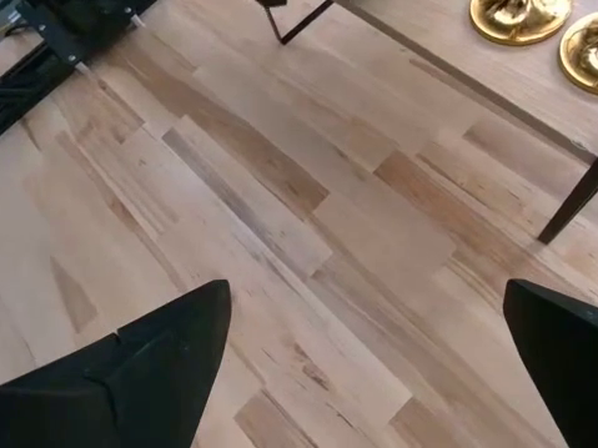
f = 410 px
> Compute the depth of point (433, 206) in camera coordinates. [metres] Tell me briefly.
That's 0.398 meters.
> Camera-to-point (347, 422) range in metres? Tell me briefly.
Estimated at 0.352 meters.
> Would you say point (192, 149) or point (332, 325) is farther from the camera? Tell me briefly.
That would be point (192, 149).
